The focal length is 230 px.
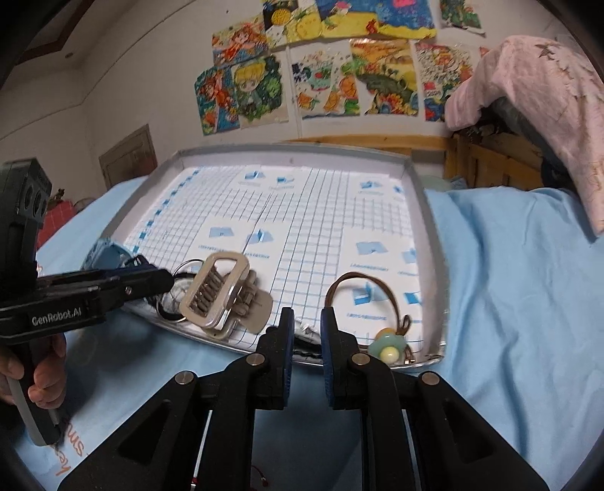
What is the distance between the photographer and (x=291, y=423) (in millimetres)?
111

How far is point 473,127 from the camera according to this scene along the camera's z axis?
0.504m

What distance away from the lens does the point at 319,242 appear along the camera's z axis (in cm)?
20.7

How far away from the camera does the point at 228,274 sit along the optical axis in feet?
0.552

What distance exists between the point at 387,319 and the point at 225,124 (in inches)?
47.00

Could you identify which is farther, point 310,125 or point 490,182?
point 310,125

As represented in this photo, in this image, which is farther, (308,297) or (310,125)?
(310,125)

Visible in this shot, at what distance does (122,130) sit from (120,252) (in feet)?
5.854

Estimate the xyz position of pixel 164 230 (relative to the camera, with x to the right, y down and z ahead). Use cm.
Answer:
(-16.0, -2.9, 23.2)

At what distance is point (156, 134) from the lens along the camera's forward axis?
1123mm

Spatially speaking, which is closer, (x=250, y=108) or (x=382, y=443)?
(x=382, y=443)

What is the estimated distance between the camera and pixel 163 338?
155 mm

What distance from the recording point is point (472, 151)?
25.01 inches

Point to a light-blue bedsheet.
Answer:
(520, 286)

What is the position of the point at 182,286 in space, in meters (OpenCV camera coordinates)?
(-0.108, 0.028, 0.184)

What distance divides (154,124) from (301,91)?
98.3 centimetres

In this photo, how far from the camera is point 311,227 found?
220mm

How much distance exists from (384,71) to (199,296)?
3.356ft
